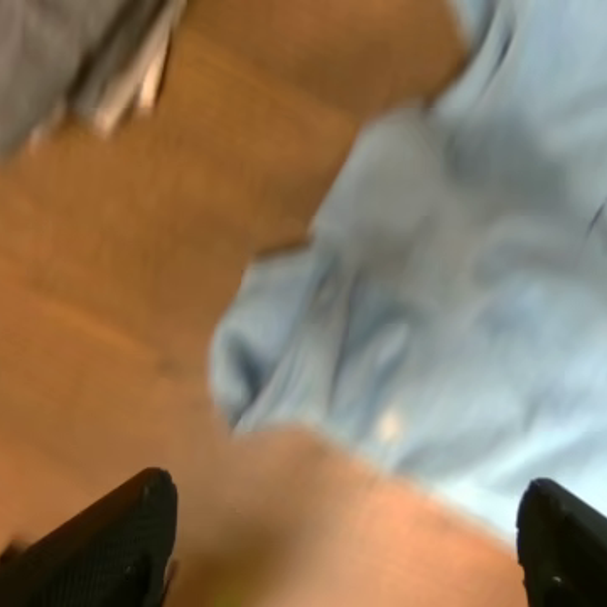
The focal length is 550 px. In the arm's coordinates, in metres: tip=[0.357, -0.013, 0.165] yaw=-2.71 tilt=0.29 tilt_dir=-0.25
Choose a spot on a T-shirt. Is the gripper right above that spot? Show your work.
T-shirt: pixel (575, 306)
Going straight down, the gripper lands at: (432, 281)
Gap right in the picture ≈ 0.064 m
Gap up in the picture ≈ -0.006 m
Picture right, in the arm's axes = (cos(yaw), sin(yaw)) = (cos(-2.71), sin(-2.71)) = (-0.908, -0.418)
Picture up, in the arm's axes = (-sin(yaw), cos(yaw)) = (0.418, -0.908)
Move = gap right × picture right + gap up × picture up = 0.064 × (-0.908, -0.418) + (-0.006) × (0.418, -0.908) = (-0.061, -0.021) m
Target = tip + move = (0.357, -0.013) + (-0.061, -0.021) = (0.296, -0.034) m
Length of the move = √((-0.061)² + (-0.021)²) = 0.065 m
Lined up (within 0.02 m)? 0.065 ≥ 0.02, so no
